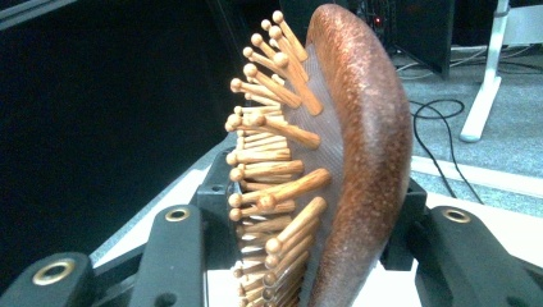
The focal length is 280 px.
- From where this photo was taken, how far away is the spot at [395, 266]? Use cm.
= 8
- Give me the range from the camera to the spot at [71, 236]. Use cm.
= 107
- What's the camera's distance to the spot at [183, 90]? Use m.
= 1.28
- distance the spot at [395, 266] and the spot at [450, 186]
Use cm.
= 114
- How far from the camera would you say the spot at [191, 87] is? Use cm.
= 131
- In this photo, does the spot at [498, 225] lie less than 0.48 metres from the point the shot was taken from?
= Yes
